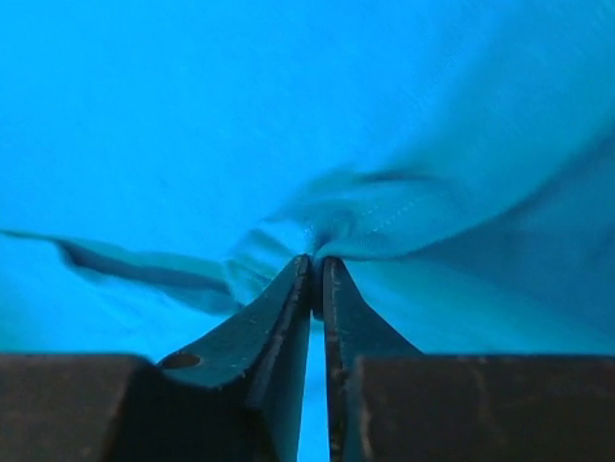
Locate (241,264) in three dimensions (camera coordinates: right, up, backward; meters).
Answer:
(-0.025, -0.012, -0.199)

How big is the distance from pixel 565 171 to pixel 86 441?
5.04 inches

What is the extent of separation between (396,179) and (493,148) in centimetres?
3.1

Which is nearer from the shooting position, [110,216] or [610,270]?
[610,270]

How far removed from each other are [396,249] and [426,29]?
65 mm

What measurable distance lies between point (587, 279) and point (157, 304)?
17.1cm

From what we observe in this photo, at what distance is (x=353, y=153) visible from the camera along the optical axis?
15.8 cm

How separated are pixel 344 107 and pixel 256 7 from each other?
4.3cm

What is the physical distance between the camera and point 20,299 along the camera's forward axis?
0.968 feet

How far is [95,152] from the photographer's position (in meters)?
0.221

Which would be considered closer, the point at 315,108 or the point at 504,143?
the point at 504,143

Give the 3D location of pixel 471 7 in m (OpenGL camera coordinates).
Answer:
(0.042, 0.058, -0.127)

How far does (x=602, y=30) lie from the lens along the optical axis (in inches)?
4.47

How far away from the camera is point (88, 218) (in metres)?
0.239

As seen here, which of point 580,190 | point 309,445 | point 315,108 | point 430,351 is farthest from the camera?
point 309,445

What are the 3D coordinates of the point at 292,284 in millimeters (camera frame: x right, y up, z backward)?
(-4, -13, -127)

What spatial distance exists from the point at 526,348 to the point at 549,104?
0.246ft

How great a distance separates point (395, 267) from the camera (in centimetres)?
16.2

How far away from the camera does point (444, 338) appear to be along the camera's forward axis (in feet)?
0.551

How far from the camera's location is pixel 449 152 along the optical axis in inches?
5.61

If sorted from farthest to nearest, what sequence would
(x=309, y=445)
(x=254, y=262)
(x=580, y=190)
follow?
(x=309, y=445), (x=254, y=262), (x=580, y=190)

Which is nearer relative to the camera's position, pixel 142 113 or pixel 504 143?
pixel 504 143

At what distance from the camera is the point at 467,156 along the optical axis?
0.140 metres
